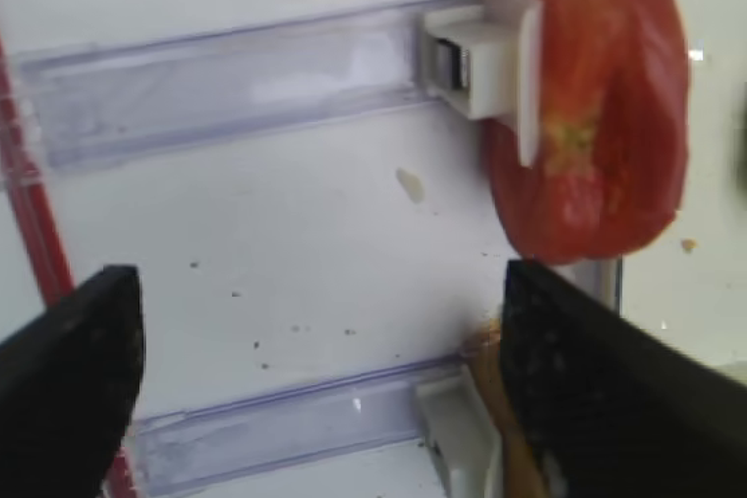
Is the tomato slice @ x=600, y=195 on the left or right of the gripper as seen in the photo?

Right, judging by the image.

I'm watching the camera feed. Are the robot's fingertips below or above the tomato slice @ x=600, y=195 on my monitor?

The robot's fingertips appear below the tomato slice @ x=600, y=195 in the picture.

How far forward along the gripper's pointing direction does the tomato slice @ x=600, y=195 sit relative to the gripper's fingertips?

About 5.2 cm along the axis.

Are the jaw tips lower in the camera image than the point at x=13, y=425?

No.

